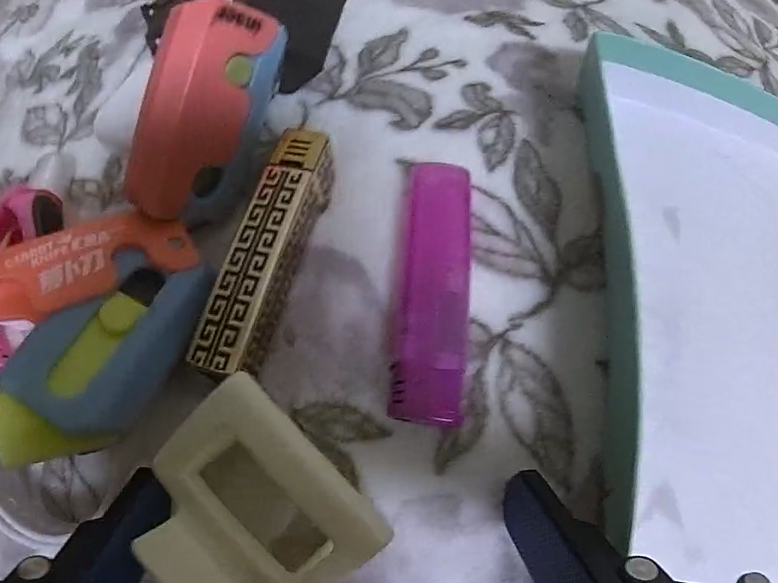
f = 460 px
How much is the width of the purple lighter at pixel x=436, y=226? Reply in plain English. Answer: About 2.0 cm, judging by the image.
